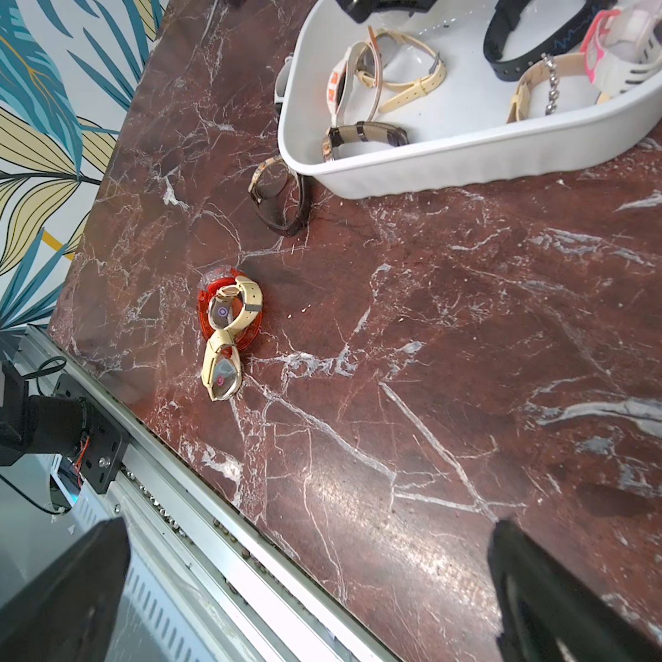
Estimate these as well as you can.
In the gripper's frame, the beige-strapped watch at pixel <411, 90>'s up/down displacement from the approach line is 11.2 centimetres up.
Laterally, the beige-strapped watch at pixel <411, 90> lies away from the gripper tips by 8.7 centimetres right.
The beige-strapped watch at pixel <411, 90> has a depth from the camera of 30.1 centimetres.
